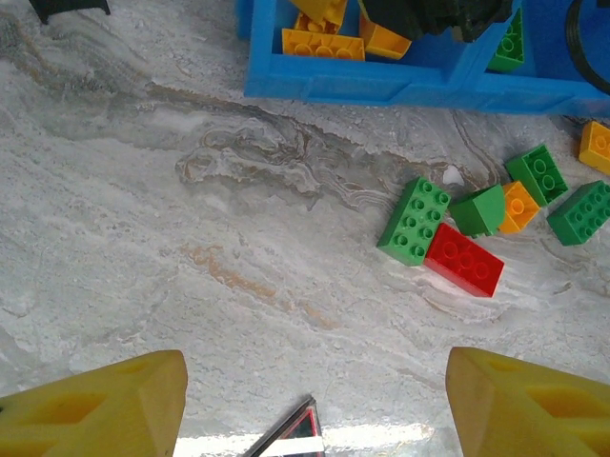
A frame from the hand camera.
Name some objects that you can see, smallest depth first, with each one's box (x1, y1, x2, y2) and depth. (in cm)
black triangular object: [243, 396, 325, 457]; 25.4 cm
blue plastic bin: [236, 0, 610, 116]; 26.3 cm
orange toy brick: [282, 29, 364, 61]; 27.3 cm
green toy brick: [377, 177, 450, 266]; 27.8 cm
orange toy brick: [294, 12, 340, 34]; 28.0 cm
green toy brick: [449, 185, 505, 237]; 28.9 cm
red toy brick: [424, 223, 504, 297]; 28.9 cm
orange toy brick: [498, 181, 539, 233]; 31.3 cm
green toy brick: [547, 181, 610, 246]; 33.2 cm
green toy brick: [506, 145, 568, 207]; 33.3 cm
green toy brick: [488, 9, 525, 72]; 33.7 cm

